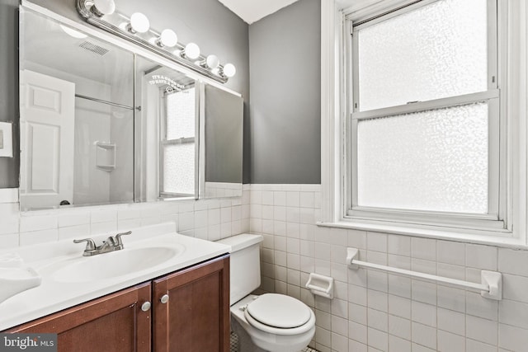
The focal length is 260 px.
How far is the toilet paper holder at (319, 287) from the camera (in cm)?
167.1
